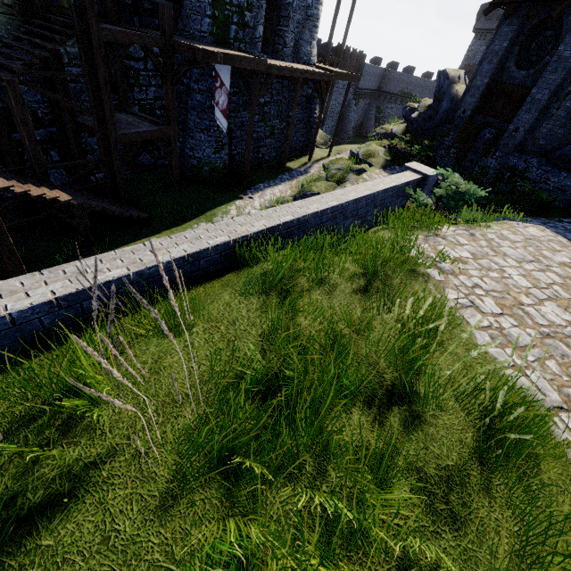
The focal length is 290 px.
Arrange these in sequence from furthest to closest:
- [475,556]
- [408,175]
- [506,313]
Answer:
[408,175], [506,313], [475,556]

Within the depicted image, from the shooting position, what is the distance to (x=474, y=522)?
6.73ft

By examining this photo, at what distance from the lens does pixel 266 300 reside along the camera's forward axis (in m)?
3.45

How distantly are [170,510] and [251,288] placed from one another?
2277 mm

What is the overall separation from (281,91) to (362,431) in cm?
2189

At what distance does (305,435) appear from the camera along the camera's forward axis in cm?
235

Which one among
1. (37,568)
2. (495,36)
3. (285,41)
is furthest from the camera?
(285,41)

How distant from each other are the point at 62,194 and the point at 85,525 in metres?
10.3

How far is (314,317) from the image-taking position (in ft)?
11.3

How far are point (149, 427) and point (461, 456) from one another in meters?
2.55

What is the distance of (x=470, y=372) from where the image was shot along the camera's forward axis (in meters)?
3.17

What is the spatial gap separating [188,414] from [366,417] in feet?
5.01

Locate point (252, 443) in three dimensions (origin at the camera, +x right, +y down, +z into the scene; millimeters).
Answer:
(-237, 1155, 2082)

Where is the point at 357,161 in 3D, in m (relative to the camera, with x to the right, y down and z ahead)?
(4.54, -7.86, 18.03)

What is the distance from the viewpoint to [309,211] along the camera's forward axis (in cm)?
562

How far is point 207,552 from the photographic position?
163 centimetres

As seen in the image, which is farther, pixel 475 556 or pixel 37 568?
pixel 475 556

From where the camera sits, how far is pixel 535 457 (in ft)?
8.27

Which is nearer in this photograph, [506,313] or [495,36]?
[506,313]

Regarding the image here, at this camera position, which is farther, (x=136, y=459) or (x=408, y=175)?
(x=408, y=175)

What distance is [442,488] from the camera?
85.8 inches

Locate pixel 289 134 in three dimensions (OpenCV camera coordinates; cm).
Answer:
(25, -955, 1803)

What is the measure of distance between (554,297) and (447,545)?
4769 mm
